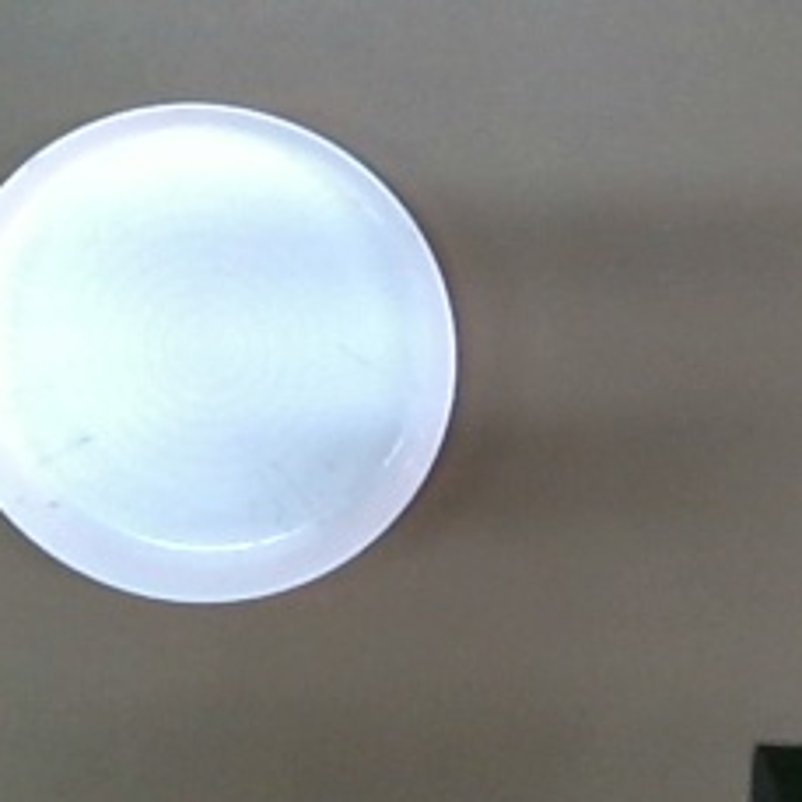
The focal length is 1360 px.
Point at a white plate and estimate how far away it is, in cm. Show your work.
Position in the image: (201, 313)
Endpoints: (197, 106), (197, 600)
Size in the image = 600 − 106 = 494 px
Actual size ≈ 18.4 cm
Distance = focal length × actual size / size in the image = 1360 × 18.4 / 494 = 50.7 cm
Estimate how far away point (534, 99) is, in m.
0.493
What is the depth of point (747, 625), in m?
0.534
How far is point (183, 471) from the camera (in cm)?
51.2
